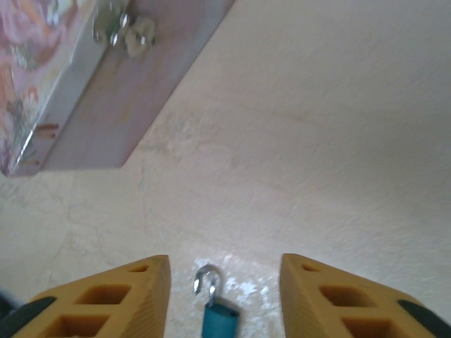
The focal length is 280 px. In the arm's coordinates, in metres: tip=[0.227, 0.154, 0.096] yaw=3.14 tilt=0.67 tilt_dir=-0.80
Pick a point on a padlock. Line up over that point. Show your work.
Padlock: pixel (217, 320)
Going straight down, the gripper lands at: (295, 221)
Error right in the image ≈ -0.050 m
Error up in the image ≈ -0.070 m
Image right, in the arm's axes = (cos(yaw), sin(yaw)) = (cos(3.14), sin(3.14)) = (-1.000, 0.002)
Image up, in the arm's axes = (-sin(yaw), cos(yaw)) = (-0.002, -1.000)
Move = error right * image right + error up * image up = -0.050 * (-1.000, 0.002) + (-0.070) * (-0.002, -1.000) = (0.050, 0.070) m
Goal = tip + move = (0.227, 0.154) + (0.050, 0.070) = (0.277, 0.224) m
Distance to move = sqrt(0.050^2 + 0.070^2) = 0.086 m
Lined up before moving (within 0.02 m)? 0.086 >= 0.02, so no
